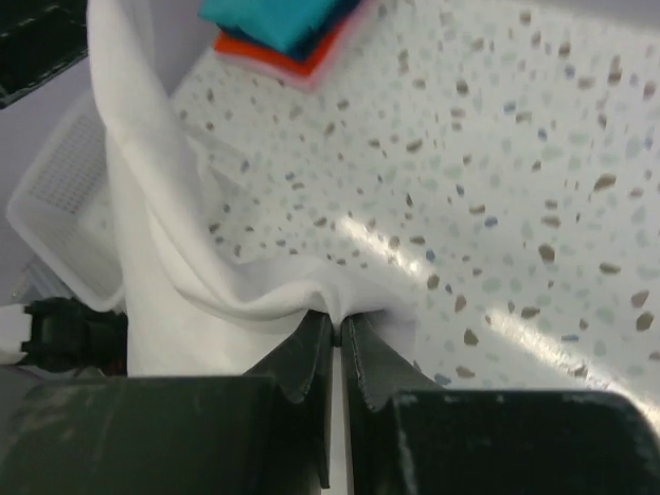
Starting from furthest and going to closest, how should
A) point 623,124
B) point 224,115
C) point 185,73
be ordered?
point 185,73
point 224,115
point 623,124

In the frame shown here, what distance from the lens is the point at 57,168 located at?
727mm

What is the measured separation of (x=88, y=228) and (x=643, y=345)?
84.1 cm

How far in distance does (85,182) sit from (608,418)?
2.877ft

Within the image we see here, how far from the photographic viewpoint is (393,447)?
33 mm

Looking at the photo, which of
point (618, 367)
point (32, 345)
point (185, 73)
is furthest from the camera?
point (185, 73)

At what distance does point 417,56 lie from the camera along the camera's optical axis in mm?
605

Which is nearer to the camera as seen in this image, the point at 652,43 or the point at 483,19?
the point at 652,43

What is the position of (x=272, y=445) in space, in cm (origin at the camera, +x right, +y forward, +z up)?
(-0.5, 3.7, -1.8)

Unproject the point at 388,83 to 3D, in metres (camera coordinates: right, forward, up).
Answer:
(0.086, 0.611, 0.240)

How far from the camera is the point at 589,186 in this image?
462 mm

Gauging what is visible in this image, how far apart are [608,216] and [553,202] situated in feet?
0.188

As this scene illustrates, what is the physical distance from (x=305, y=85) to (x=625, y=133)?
439 mm

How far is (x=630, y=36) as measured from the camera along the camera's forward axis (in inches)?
19.50

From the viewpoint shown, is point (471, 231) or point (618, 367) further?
point (471, 231)

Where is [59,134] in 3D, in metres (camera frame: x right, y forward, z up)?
(-0.457, 0.713, 0.192)

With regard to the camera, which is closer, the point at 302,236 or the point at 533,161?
the point at 533,161

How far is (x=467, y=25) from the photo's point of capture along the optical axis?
589 mm

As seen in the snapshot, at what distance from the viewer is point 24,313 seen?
0.520m

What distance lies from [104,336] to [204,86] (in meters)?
0.461

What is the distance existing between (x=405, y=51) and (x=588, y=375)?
1.615 feet

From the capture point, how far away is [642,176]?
1.454ft

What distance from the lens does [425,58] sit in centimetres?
59.9
